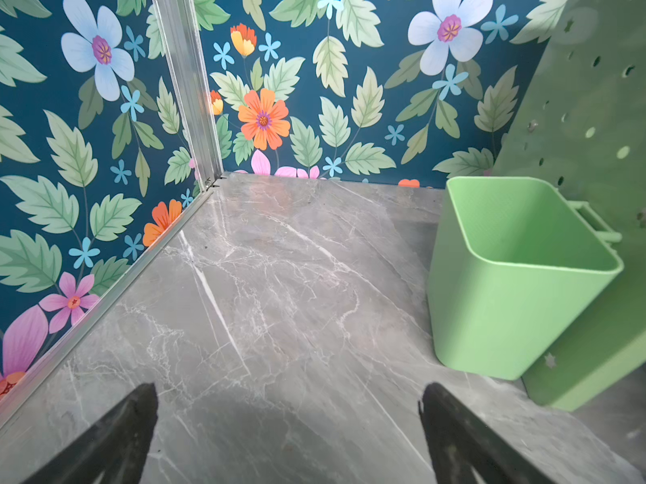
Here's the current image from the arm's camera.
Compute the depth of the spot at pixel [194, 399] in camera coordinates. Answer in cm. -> ~17.9cm
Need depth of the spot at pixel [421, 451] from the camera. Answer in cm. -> ~16.9cm
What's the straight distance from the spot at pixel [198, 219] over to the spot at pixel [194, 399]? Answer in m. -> ~0.224m
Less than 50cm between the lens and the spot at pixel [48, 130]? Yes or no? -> yes
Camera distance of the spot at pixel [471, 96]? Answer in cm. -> ~38.9cm
